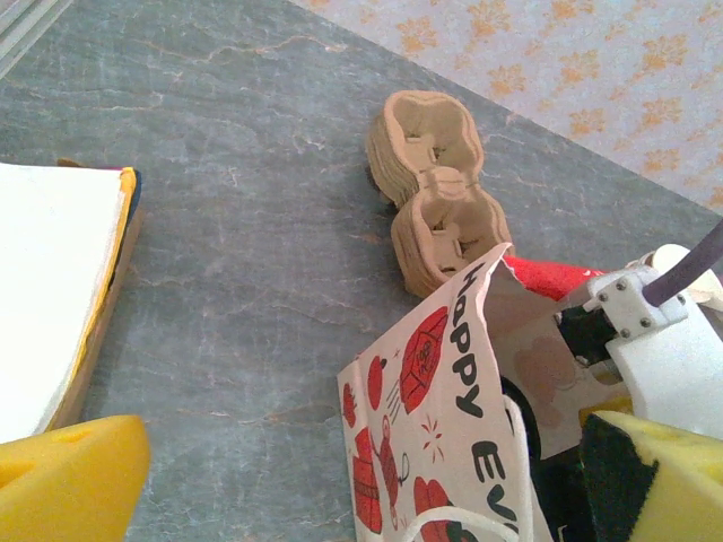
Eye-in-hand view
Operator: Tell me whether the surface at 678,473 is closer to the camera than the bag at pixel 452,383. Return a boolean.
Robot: true
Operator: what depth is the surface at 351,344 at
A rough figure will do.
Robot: approximately 17 in
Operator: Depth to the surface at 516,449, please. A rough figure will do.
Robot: approximately 6 in
